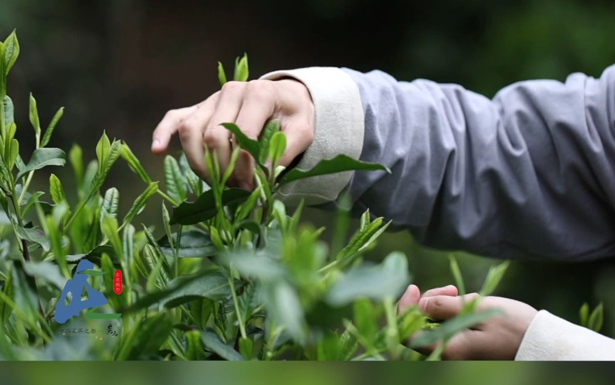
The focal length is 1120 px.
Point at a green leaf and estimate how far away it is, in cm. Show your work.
Location: (332, 168)
Opposite edges: (282, 177), (385, 167)
Size in the image = sqrt((385 - 282)^2 + (177 - 167)^2) = 103 px
Real size: about 7.2 cm
Distance = focal length * real size / size in the image = 1120 * 7.2 / 103 = 78.3 cm
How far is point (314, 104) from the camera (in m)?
1.114
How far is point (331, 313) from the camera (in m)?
0.577
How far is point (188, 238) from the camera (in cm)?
81.4
